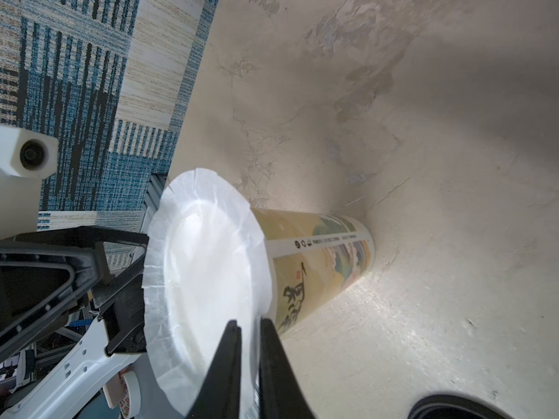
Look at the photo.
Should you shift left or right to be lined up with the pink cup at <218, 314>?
not found
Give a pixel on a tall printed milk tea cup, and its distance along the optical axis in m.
<317, 255>, 0.157 m
